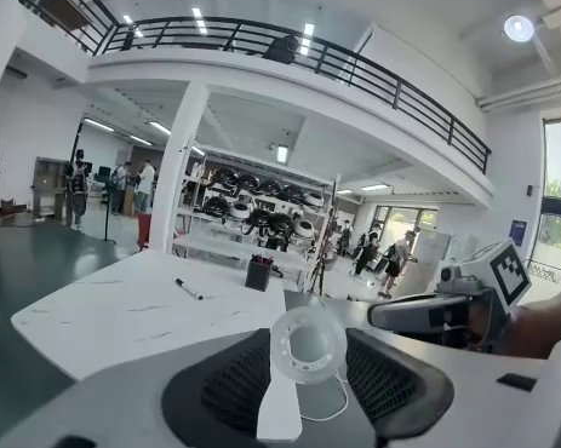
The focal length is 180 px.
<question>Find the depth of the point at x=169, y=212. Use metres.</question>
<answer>2.26</answer>
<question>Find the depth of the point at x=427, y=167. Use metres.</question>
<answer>2.26</answer>
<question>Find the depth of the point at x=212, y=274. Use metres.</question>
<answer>0.79</answer>
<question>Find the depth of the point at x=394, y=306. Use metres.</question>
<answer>0.16</answer>
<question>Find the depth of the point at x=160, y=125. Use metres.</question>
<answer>3.75</answer>
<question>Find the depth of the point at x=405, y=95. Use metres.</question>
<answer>2.26</answer>
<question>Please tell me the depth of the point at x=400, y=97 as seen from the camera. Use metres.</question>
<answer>2.27</answer>
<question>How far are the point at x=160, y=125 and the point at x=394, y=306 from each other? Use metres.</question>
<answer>5.24</answer>
